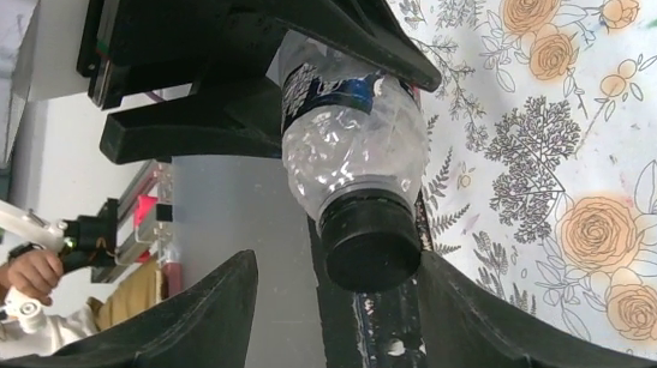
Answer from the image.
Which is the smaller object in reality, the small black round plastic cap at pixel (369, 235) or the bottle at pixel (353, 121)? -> The small black round plastic cap
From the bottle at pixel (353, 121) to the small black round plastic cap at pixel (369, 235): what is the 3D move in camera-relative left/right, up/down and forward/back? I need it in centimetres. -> 0.4cm to the right, then 3.6cm down, then 2.2cm back
